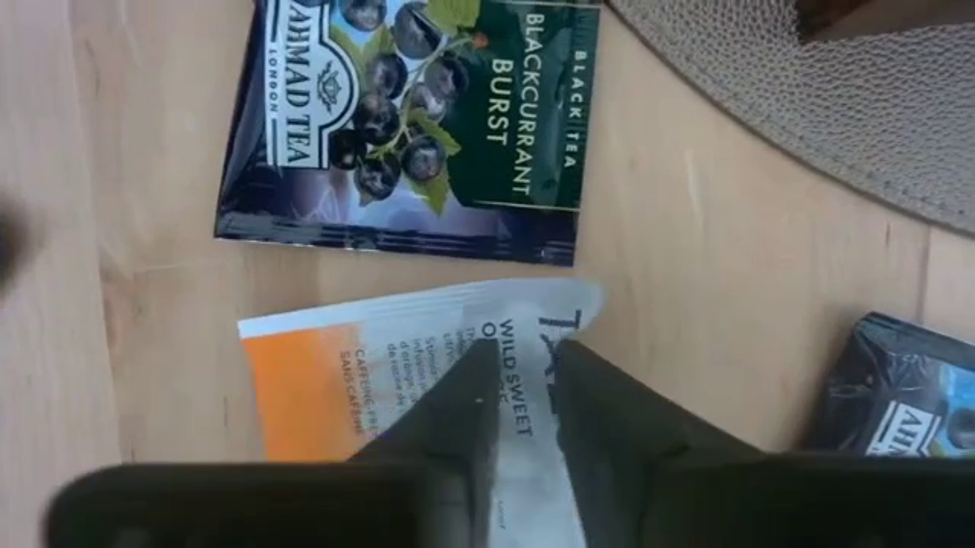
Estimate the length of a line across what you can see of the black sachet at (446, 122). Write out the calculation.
Real span: about 7.0 cm
Opposite edges: (236, 106), (584, 133)
Span in pixels = sqrt((584 - 236)^2 + (133 - 106)^2) = 349 px
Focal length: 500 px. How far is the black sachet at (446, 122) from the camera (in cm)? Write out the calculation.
Distance = focal length * real span / span in pixels = 500 * 7.0 / 349 = 10.0 cm
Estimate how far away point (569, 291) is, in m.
0.108
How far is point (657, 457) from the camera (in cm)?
6.1
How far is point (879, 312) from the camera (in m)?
0.105
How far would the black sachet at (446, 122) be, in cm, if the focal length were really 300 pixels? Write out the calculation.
Distance = focal length * real span / span in pixels = 300 * 7.0 / 349 = 6.0 cm
